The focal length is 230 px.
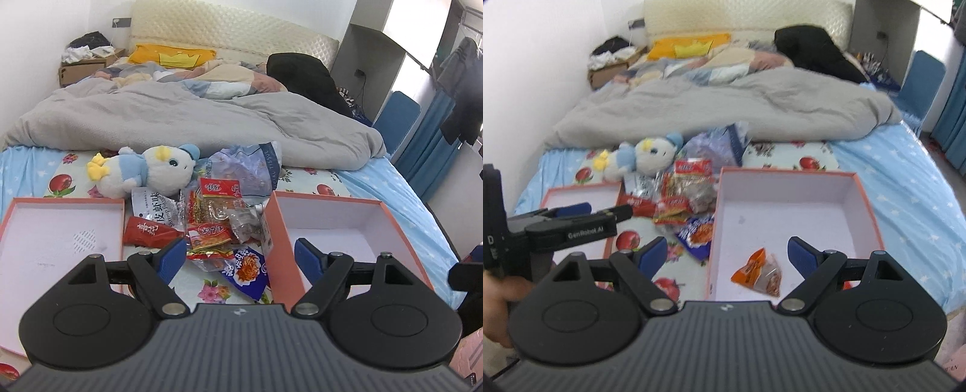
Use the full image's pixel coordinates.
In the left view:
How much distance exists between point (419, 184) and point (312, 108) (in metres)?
1.938

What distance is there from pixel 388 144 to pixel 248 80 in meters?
1.407

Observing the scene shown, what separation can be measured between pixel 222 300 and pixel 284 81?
120.0 centimetres

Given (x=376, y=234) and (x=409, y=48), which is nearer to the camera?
(x=376, y=234)

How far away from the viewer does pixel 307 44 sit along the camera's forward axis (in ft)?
5.387

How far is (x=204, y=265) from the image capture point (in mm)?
383

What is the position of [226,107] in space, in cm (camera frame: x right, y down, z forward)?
(-5.8, -31.9, 83.8)

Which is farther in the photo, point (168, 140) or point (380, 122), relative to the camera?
point (380, 122)

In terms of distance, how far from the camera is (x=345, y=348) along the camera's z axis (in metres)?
0.041

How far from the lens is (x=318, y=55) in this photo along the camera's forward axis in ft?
5.643

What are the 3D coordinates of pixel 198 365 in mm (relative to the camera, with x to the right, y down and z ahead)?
(-10, 39, 38)

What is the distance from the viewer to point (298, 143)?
0.750 m

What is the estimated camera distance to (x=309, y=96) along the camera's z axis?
3.736 ft

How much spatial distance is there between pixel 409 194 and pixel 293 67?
3.010ft

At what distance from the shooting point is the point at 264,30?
153.7 centimetres

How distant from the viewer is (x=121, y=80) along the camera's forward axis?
0.880 meters

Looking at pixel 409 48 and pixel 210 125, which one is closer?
pixel 210 125
